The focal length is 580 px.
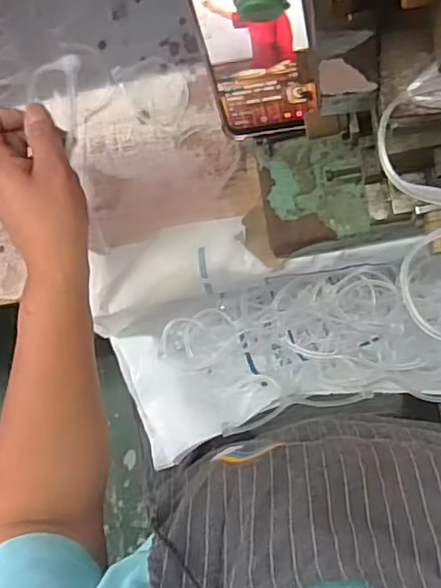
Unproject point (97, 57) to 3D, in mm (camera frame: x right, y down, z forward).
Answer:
(-110, -214, 533)

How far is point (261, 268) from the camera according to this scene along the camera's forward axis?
48.5 cm

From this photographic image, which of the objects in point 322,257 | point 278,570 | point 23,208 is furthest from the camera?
point 322,257

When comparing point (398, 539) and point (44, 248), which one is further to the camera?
point (44, 248)

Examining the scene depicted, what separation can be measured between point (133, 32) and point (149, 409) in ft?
1.183

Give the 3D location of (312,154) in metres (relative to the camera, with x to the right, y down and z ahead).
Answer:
(0.070, -0.105, 0.438)

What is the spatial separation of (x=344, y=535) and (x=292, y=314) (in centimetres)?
33.1

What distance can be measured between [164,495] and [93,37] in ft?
1.332

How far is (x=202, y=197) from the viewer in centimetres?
49.8

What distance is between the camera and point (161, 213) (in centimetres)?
50.6

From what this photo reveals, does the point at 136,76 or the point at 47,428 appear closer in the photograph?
the point at 47,428

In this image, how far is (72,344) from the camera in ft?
1.338

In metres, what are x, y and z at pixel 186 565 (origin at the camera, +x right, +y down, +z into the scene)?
(-0.016, 0.130, 0.279)

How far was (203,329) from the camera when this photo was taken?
608mm

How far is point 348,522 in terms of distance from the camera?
274mm

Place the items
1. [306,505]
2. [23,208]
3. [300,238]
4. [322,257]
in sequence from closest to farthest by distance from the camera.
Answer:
1. [306,505]
2. [23,208]
3. [300,238]
4. [322,257]

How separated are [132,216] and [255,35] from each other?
193mm

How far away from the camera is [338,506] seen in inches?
11.17

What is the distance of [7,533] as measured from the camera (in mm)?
386

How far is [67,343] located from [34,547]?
0.129 meters

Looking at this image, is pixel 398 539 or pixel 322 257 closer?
pixel 398 539

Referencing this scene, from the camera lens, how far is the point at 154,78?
515mm
